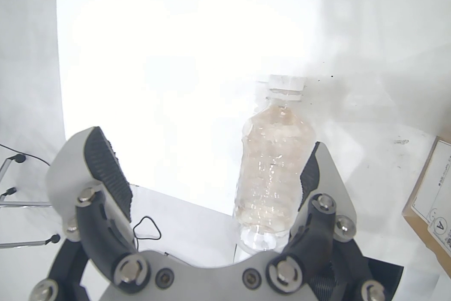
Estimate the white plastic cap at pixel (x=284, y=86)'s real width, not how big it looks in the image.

20 mm.

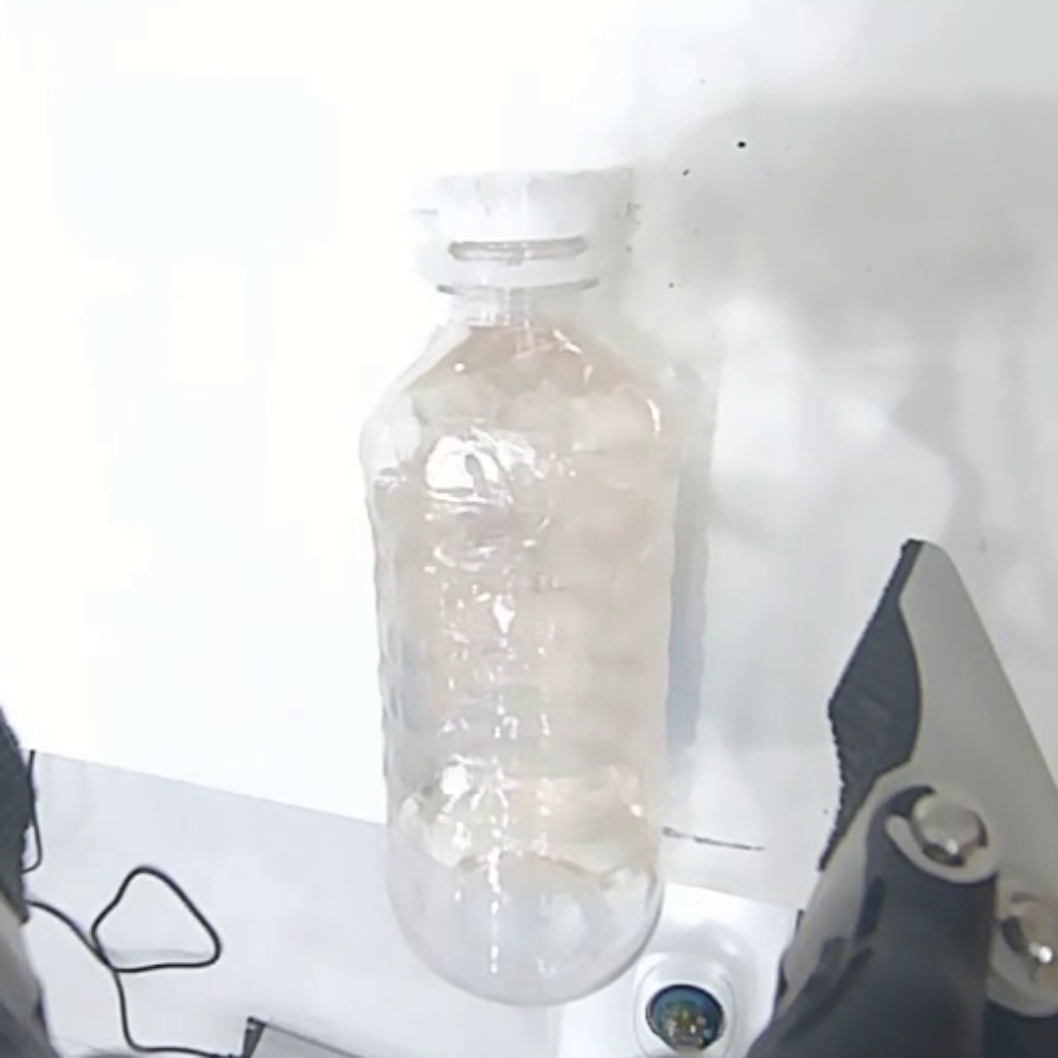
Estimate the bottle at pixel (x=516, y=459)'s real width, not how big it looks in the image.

64 mm.

